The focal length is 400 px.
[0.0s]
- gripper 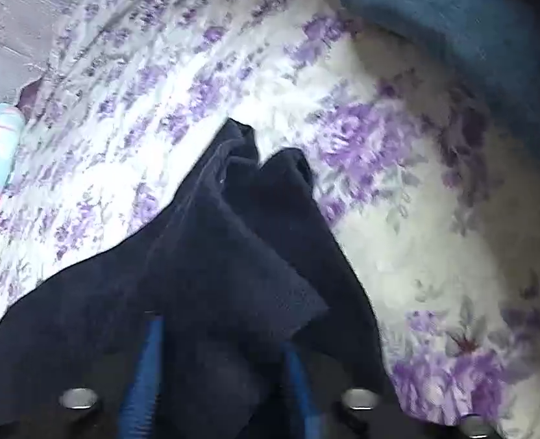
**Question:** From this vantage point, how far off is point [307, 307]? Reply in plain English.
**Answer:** It's roughly 0.115 metres from the lens.

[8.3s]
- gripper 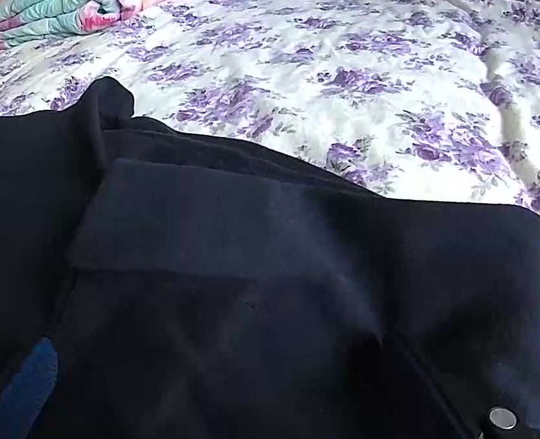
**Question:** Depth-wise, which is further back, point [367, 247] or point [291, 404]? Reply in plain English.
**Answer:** Point [367, 247] lies farther out.

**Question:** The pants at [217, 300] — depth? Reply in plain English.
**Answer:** 0.118 metres, roughly.

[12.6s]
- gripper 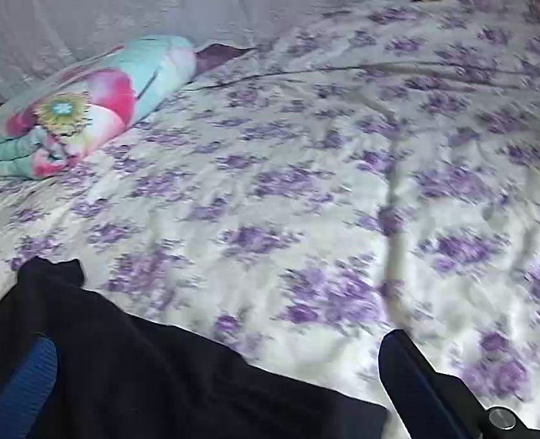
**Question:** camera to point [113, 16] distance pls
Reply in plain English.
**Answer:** 0.784 metres or so.

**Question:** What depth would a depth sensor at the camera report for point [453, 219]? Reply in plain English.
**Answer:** The camera is 0.284 metres from point [453, 219].

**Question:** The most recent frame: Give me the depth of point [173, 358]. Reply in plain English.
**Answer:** 0.206 metres, roughly.

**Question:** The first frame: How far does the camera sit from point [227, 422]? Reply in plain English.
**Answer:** About 0.110 metres.

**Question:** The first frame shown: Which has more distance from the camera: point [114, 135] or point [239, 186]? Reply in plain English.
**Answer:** Point [114, 135] is deeper.

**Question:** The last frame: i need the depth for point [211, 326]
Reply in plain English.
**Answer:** Roughly 0.240 metres from the viewpoint.

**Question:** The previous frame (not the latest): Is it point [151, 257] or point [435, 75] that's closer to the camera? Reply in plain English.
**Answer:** Point [151, 257], by the look of it.

